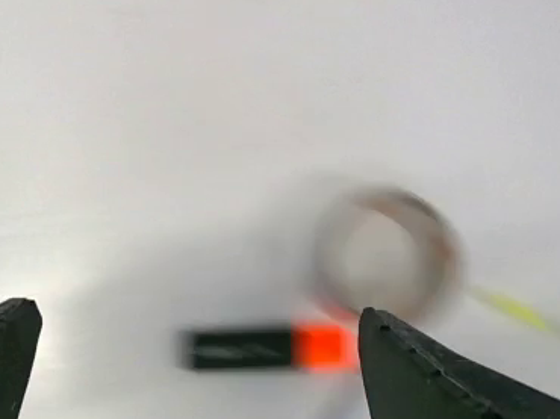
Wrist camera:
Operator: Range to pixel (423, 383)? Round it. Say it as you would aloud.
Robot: ten centimetres
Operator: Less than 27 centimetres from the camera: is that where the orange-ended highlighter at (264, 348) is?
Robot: no
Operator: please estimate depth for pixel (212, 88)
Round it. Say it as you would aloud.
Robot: thirty-nine centimetres
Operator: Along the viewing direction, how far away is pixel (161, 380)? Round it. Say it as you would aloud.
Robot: thirty-five centimetres
